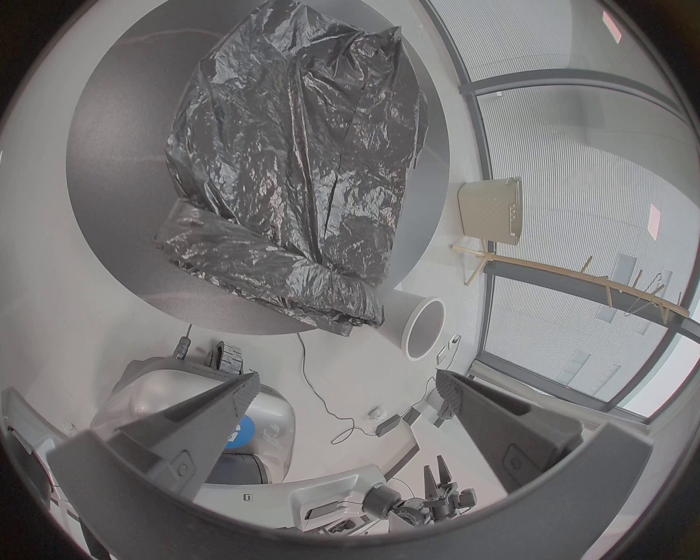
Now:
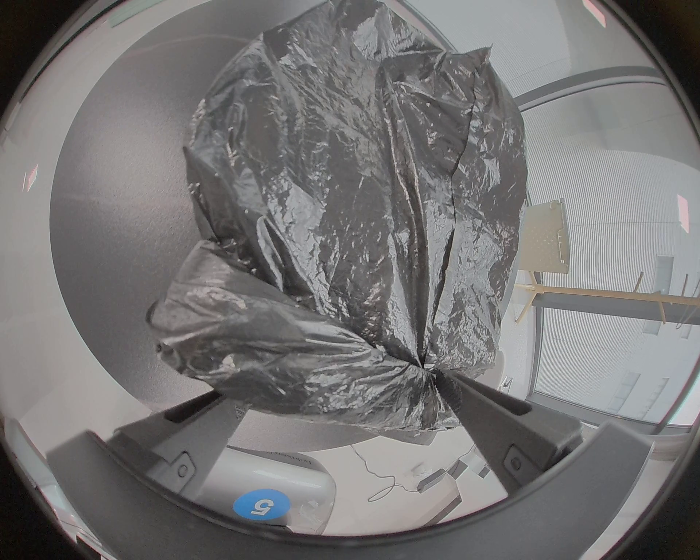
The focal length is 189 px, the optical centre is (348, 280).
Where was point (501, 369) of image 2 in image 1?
[441, 320]
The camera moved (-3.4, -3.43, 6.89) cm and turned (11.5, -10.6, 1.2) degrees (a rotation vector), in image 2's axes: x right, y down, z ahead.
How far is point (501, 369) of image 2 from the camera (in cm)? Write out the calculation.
In image 1: (441, 320)
Lens distortion: too large to triangulate
Depth ≈ 47.0 cm
